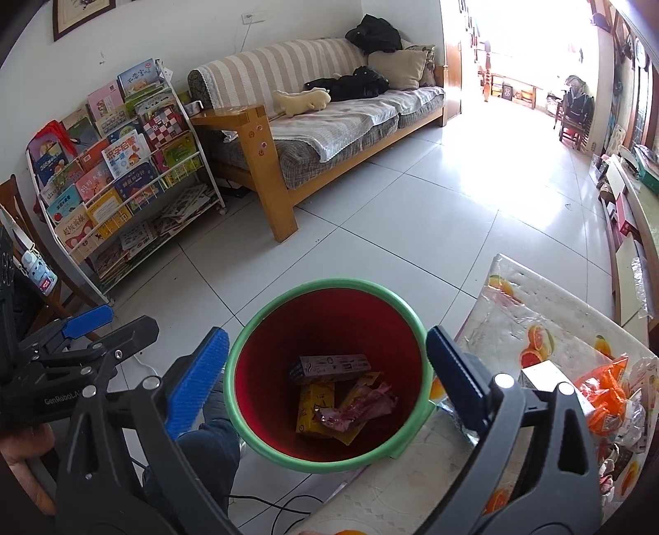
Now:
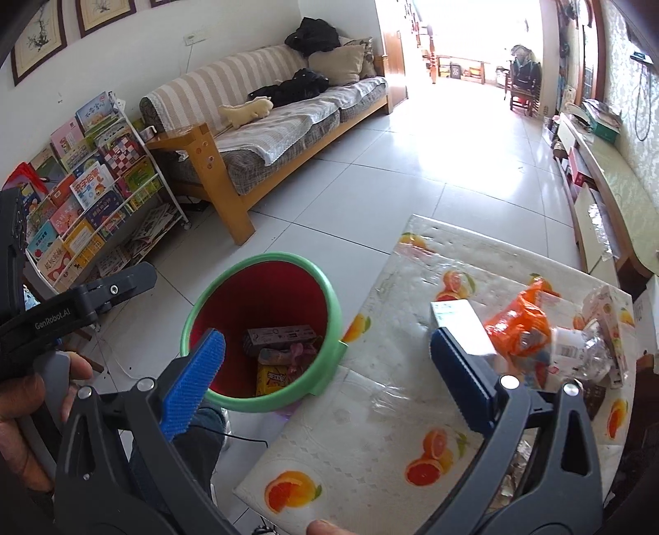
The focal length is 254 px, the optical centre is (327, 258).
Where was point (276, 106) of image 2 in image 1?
[334, 100]
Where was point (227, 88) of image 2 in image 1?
[284, 73]
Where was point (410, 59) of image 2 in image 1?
[467, 73]
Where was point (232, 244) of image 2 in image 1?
[271, 239]
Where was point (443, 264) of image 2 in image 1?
[528, 318]
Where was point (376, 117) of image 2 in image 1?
[430, 128]
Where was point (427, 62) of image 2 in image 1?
[481, 79]
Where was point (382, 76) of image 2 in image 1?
[441, 87]
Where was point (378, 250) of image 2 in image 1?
[425, 271]
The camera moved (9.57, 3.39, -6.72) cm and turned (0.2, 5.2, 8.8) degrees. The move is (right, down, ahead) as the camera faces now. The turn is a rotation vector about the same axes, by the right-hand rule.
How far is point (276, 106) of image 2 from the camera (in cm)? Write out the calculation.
Same point in image 1: (334, 100)
Lens distortion: too large to triangulate
Estimated depth: about 143.3 cm
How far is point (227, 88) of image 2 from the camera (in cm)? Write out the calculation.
Same point in image 1: (284, 73)
Lens distortion: too large to triangulate
Estimated depth: about 125.6 cm
